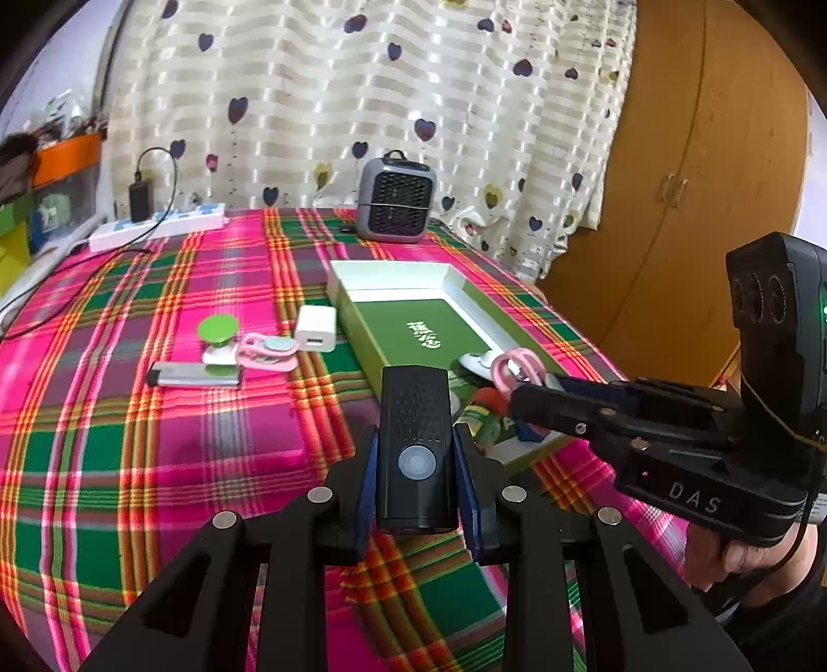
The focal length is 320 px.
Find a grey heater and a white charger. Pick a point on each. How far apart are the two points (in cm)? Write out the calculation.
Grey heater: at (397, 187), depth ≈ 42.3 cm
White charger: at (314, 334), depth ≈ 24.2 cm
Gap across the image ≈ 23.3 cm
Depth gap = 42.3 − 24.2 = 18.1 cm
Total distance = √(gap across the image² + depth gap²) = √(23.3² + 18.1²) = 29.5 cm
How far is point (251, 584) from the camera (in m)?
0.056
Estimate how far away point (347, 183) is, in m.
0.671
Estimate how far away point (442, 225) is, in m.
0.650
